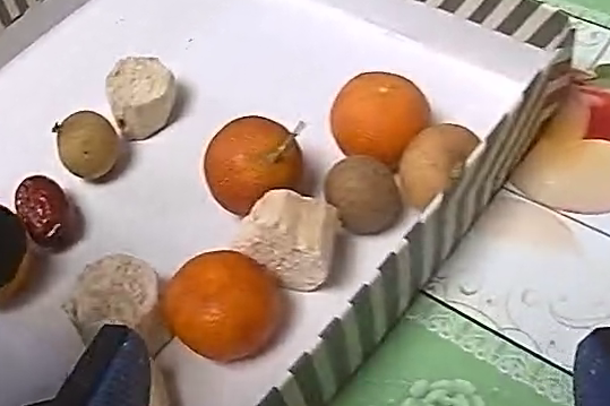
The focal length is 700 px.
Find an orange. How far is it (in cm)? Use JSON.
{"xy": [223, 303], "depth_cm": 17.4}
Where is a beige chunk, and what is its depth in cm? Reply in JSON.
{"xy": [292, 232], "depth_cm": 18.7}
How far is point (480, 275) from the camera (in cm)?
20.1
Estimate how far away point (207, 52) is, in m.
0.281
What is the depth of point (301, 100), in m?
0.255
